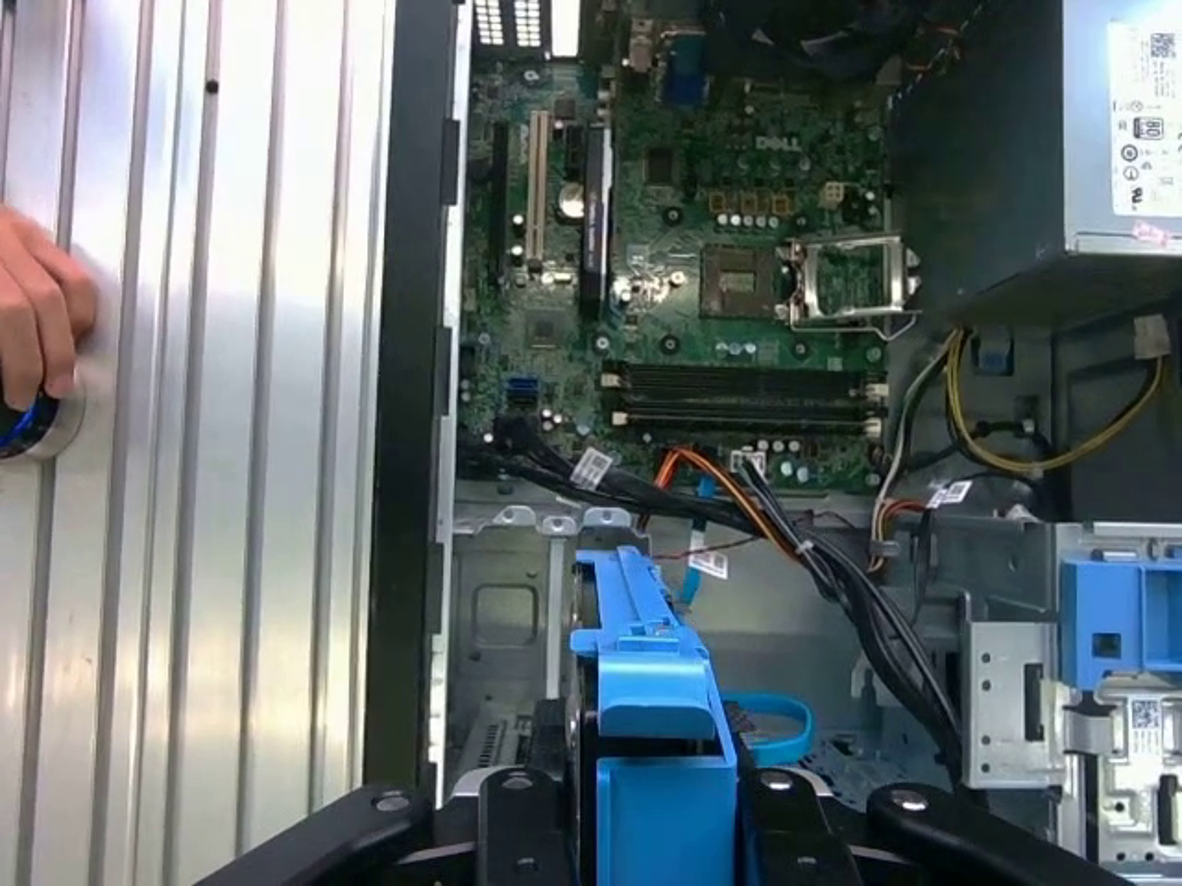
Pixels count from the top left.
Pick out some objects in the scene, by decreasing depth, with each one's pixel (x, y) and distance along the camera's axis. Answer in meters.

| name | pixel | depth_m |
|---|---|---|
| green motherboard | [630, 275] | 0.419 |
| black RAM slot | [497, 207] | 0.414 |
| yellow cable | [955, 403] | 0.398 |
| black RAM slot | [593, 281] | 0.364 |
| blue cable | [691, 584] | 0.359 |
| grey power supply unit | [1037, 163] | 0.301 |
| blue plastic bracket | [1118, 617] | 0.261 |
| blue plastic bracket | [654, 676] | 0.122 |

